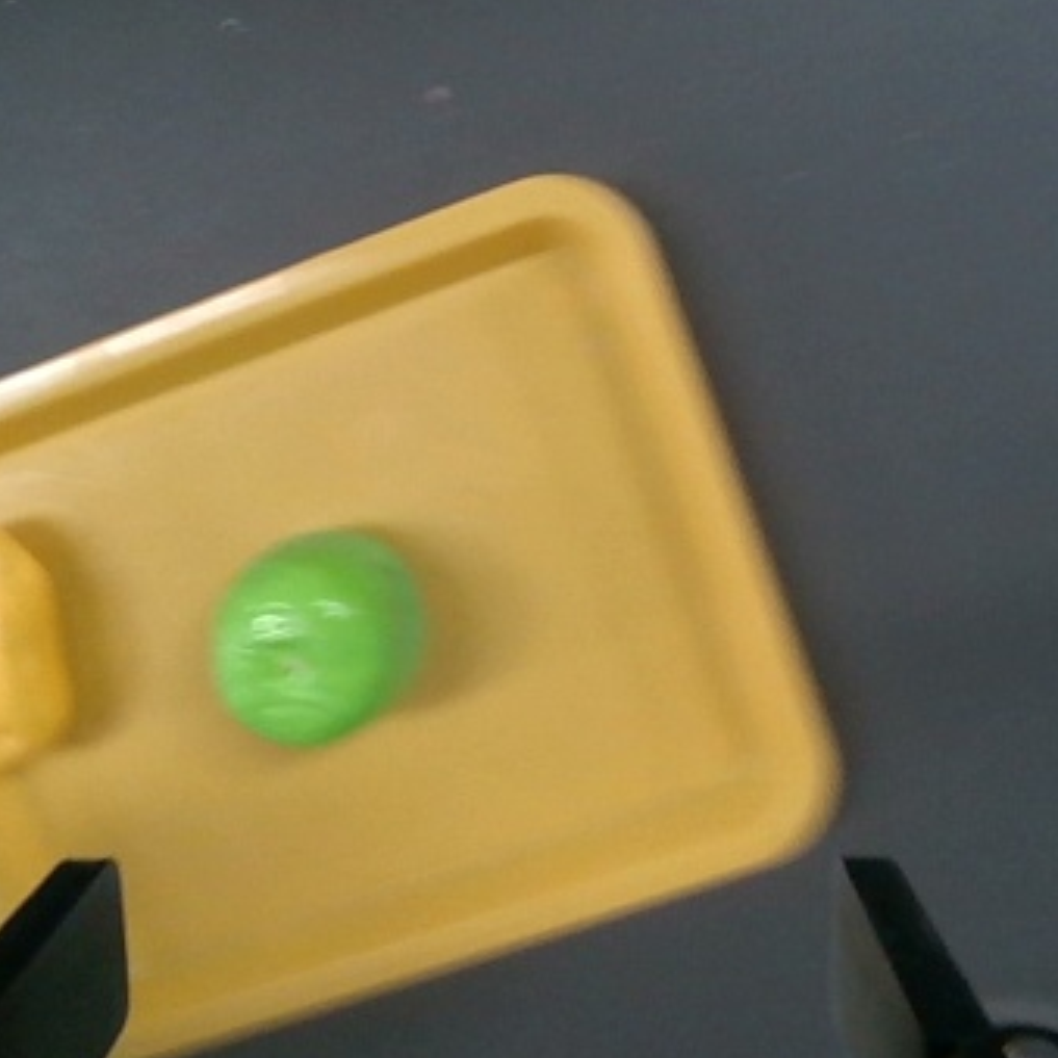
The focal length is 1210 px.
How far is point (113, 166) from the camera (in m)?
0.448
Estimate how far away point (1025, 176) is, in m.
0.437
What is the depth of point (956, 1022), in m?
0.113
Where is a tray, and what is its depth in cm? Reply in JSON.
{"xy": [591, 444], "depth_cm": 45.2}
